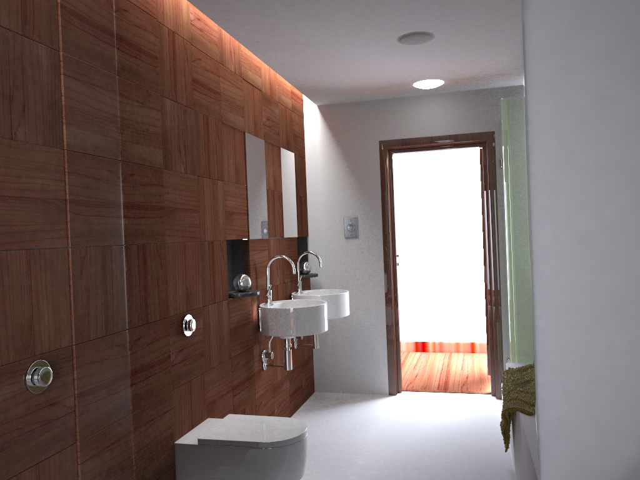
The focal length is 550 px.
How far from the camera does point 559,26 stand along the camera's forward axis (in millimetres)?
1699

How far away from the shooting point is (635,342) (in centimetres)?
166

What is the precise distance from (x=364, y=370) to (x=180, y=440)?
0.75 metres

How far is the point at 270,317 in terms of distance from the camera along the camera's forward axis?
1939 mm

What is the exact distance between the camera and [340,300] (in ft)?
6.14

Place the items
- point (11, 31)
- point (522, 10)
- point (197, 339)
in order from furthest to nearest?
point (197, 339) > point (522, 10) > point (11, 31)

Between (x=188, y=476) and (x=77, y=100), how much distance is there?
1.39m

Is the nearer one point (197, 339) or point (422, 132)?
point (422, 132)

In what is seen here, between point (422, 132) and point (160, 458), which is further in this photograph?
point (160, 458)

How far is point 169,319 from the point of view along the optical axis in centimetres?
204

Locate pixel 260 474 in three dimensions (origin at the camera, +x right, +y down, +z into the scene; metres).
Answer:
(-0.21, 0.83, 1.96)

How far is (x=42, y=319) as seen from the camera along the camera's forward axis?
5.52 ft

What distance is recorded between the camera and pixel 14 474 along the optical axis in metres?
1.56

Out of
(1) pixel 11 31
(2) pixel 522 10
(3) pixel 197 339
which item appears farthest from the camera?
(3) pixel 197 339

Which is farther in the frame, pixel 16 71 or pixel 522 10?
pixel 522 10

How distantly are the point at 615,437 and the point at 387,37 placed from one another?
1436 millimetres

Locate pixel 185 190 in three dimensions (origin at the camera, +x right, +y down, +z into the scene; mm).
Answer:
(-490, -181, 2015)

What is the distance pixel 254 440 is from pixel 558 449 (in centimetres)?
101

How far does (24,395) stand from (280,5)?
4.85 feet

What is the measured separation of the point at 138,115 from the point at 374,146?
2.94ft

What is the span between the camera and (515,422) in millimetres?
1734

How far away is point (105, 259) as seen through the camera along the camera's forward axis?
197 centimetres

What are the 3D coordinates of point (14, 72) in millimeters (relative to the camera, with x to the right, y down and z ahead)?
(-888, -486, 1612)
